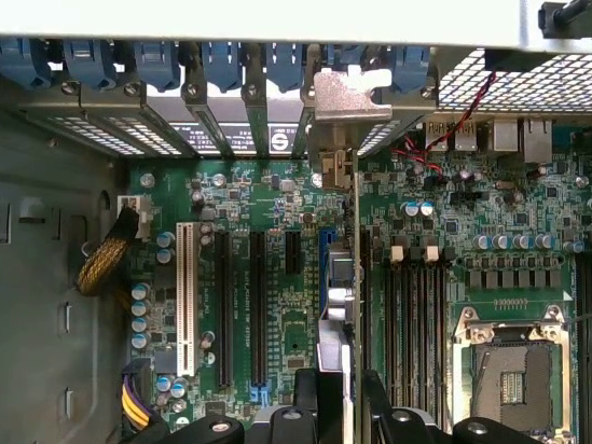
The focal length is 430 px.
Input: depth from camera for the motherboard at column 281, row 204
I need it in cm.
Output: 25.5cm
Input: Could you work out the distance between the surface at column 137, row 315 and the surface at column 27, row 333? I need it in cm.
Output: 8.5cm
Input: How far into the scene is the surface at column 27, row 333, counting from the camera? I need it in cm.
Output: 16.0cm
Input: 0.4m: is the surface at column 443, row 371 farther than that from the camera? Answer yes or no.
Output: no
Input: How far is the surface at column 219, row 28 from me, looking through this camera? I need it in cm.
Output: 10.2cm
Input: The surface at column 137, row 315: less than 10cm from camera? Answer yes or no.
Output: no
